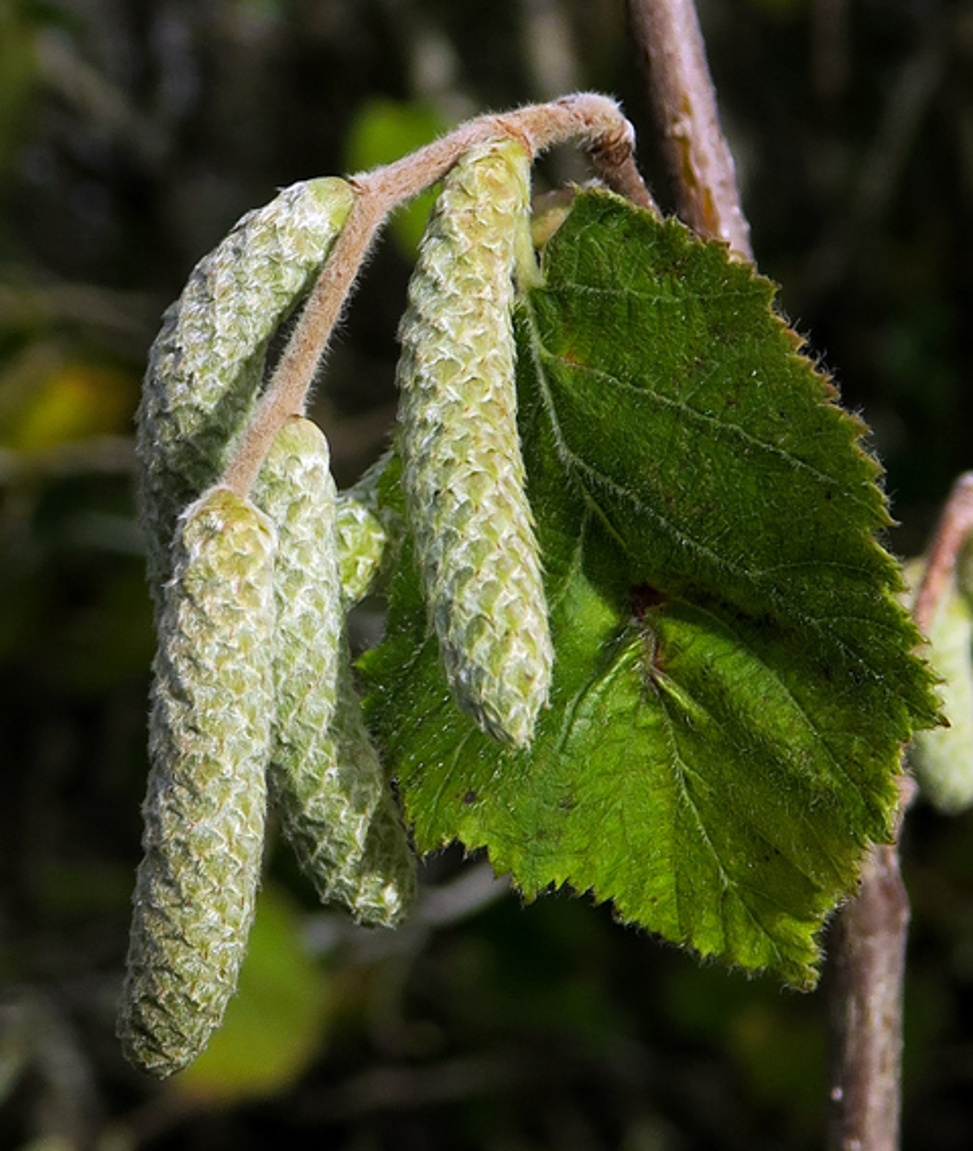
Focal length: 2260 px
[request] camera to the twig located at x=397, y=191 distance pls
I need it in centimeters.
[reply] 9.5 centimetres.
[request] Roughly how far is the hazel leaf located at x=681, y=614 from the twig located at x=397, y=191 in the actual scene? I need it in centimeters.
[reply] Just about 2.4 centimetres.
[request] Need depth of the hazel leaf located at x=681, y=614 from the camera. I need it in centimeters.
[reply] It's 10.5 centimetres away.
